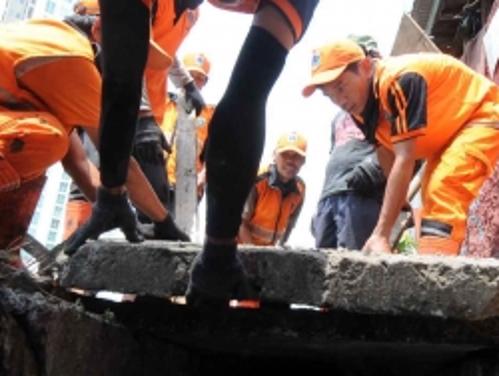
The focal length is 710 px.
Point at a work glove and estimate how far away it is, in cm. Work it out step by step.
Position in the image: (106, 221)
Endpoints: (64, 245), (130, 207)
Size in the image = √((130 − 64)² + (245 − 207)²) = 76 px
True size ≈ 20.0 cm
Depth = focal length × true size / size in the image = 710 × 20.0 / 76 = 186.8 cm
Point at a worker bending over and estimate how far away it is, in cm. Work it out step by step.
Position in the image: (418, 131)
Endpoints: (350, 41), (464, 241)
Size in the image = √((464 − 350)² + (241 − 41)²) = 230 px
True size ≈ 102.1 cm
Depth = focal length × true size / size in the image = 710 × 102.1 / 230 = 315.2 cm
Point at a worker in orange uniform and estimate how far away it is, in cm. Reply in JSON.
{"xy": [16, 121], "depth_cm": 254.2}
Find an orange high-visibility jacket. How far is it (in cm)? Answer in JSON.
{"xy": [22, 71], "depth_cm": 258.2}
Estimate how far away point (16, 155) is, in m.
2.534
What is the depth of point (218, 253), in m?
1.711
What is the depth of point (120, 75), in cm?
173.8
